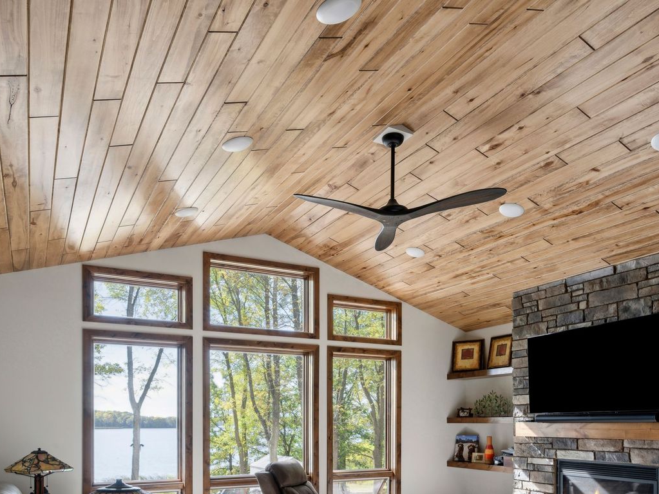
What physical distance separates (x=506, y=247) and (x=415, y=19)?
3.35m

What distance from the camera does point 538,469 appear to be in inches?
255

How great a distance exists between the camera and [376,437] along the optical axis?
7.83 meters

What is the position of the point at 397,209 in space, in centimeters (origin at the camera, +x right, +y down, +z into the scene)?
(44, -24, 434)

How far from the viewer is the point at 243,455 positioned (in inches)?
269

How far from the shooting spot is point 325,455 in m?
7.29

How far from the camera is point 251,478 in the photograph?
6764mm

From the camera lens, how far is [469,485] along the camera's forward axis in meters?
8.11

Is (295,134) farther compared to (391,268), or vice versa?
(391,268)

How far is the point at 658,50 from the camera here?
361 centimetres

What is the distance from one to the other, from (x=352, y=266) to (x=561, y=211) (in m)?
2.81

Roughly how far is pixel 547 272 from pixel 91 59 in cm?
499

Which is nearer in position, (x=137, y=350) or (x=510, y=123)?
(x=510, y=123)

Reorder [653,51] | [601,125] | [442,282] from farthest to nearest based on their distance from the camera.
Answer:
[442,282] > [601,125] > [653,51]

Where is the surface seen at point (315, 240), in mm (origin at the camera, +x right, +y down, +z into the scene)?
(-150, -68, 7116)

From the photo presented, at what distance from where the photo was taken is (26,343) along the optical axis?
5.86 meters

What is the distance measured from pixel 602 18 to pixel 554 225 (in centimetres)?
245

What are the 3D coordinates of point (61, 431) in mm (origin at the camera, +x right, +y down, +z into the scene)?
(-2350, 1616, 5868)

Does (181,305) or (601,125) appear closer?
(601,125)

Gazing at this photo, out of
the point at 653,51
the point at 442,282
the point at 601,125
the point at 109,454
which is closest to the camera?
the point at 653,51

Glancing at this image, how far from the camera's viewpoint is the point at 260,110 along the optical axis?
3755mm

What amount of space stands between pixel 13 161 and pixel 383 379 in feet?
18.2

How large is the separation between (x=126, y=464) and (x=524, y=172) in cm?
435
